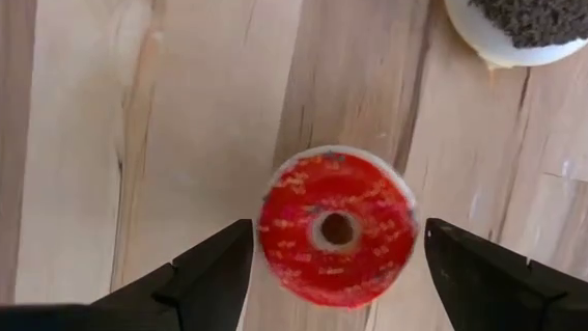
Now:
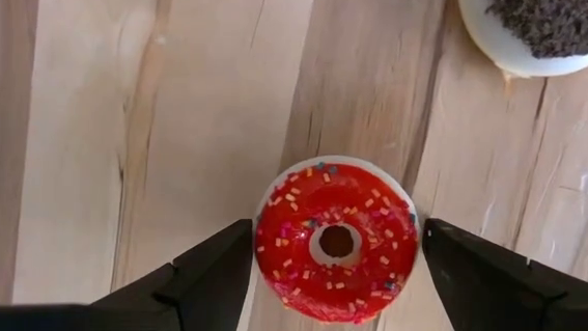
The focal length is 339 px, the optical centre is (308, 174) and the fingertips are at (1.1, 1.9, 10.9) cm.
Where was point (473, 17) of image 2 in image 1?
[457, 9]
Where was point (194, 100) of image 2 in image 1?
[190, 94]
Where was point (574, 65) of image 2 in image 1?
[553, 55]
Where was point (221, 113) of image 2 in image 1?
[217, 107]
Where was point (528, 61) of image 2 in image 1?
[509, 52]
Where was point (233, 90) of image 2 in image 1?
[228, 85]
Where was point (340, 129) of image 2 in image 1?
[332, 120]
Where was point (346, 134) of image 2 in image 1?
[338, 125]
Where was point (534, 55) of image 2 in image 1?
[515, 45]
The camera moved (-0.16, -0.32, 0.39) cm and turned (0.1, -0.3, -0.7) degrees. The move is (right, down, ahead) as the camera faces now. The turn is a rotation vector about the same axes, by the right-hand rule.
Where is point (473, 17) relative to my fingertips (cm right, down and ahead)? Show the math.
Match in image 1: (457, 9)
Lens distortion: small
Without the rotation = (457, 9) rotated by (-0.1, 0.3, 0.7) degrees = (461, 11)
Disparity in x = 461 − 473 = -12 px
Pixels from centre = 461 − 308 = 153 px
Depth = (focal length × move right − pixels from centre × move ahead) ÷ disparity = (339 × (-0.16) − 153 × 0.39) ÷ (-12) = (-54.24 − 59.67) ÷ (-12) = -113.91 ÷ (-12) = 9.5 cm
Right of the camera = (x − centre x) × depth ÷ focal length = (473 − 308) × 9.5 ÷ 339 = 4.6 cm
Down from the camera = (y − centre y) × depth ÷ focal length = (17 − 174) × 9.5 ÷ 339 = -4.4 cm
From the fingertips = (right, down, depth) − fingertips = (4.6, -4.4, 9.5) − (1.1, 1.9, 10.9) = (3.5, -6.3, -1.4) cm
Between the fingers? no
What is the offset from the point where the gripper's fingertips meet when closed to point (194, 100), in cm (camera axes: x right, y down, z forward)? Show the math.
Match in image 1: (190, 94)
Lens distortion: small
Without the rotation = (190, 94) rotated by (-0.1, 0.3, 0.7) degrees = (193, 93)
Disparity in y = 93 − 100 = -7 px, too small to triangulate
Depth ≈ 11.7 cm
Right of the camera = (x − centre x) × depth ÷ focal length = (194 − 308) × 11.7 ÷ 339 = -3.9 cm
Down from the camera = (y − centre y) × depth ÷ focal length = (100 − 174) × 11.7 ÷ 339 = -2.6 cm
From the fingertips = (right, down, depth) − fingertips = (-3.9, -2.6, 11.7) − (1.1, 1.9, 10.9) = (-5.0, -4.5, 0.8) cm
Between the fingers? no
